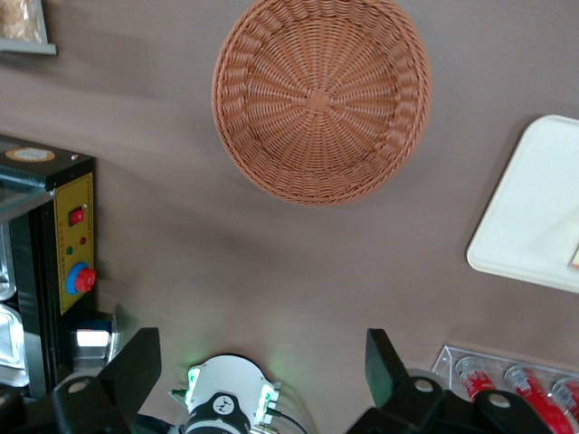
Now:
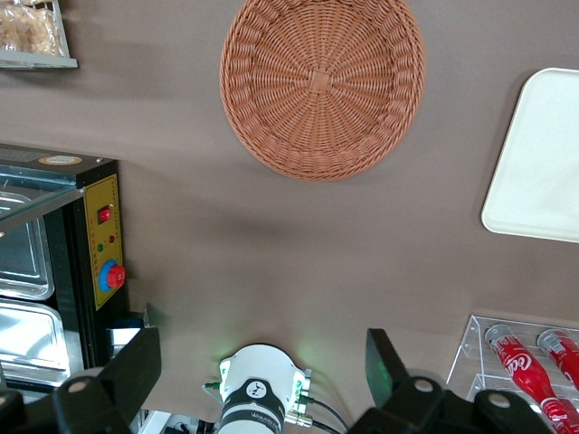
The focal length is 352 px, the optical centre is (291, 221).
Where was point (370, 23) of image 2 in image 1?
[378, 46]
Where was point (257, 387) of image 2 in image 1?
[224, 402]
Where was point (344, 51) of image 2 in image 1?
[347, 73]
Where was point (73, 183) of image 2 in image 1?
[43, 184]
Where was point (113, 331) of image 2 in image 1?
[78, 334]
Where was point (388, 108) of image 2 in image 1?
[387, 137]
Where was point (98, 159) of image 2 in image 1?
[73, 156]
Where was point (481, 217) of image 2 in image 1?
[467, 254]
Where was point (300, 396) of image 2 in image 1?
[268, 409]
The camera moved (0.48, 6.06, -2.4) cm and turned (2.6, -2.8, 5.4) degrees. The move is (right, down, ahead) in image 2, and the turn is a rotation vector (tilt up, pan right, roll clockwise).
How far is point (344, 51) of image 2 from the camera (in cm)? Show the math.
Match in image 1: (347, 73)
Lens distortion: small
With the camera's turn undone = (347, 73) rotated by (-2.6, 2.8, -5.4) degrees = (350, 85)
Shift in y = 85 - 51 = 34 px
Pixels from centre = 85 - 221 = -136 px
Depth = (focal length * move down - pixels from centre * move ahead) / shift = (352 * 6.06 - (-136) * (-2.4)) / 34 = (2133.12 - 326.4) / 34 = 1806.72 / 34 = 53.1 cm
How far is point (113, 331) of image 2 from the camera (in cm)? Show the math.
Match in image 1: (78, 334)
Lens distortion: small
With the camera's turn undone = (78, 334) rotated by (-2.6, 2.8, -5.4) degrees = (110, 367)
Shift in y = 367 - 331 = 36 px
Pixels from centre = 367 - 221 = 146 px
Depth = (focal length * move down - pixels from centre * move ahead) / shift = (352 * 6.06 - 146 * (-2.4)) / 36 = (2133.12 - (-350.4)) / 36 = 2483.52 / 36 = 69.0 cm
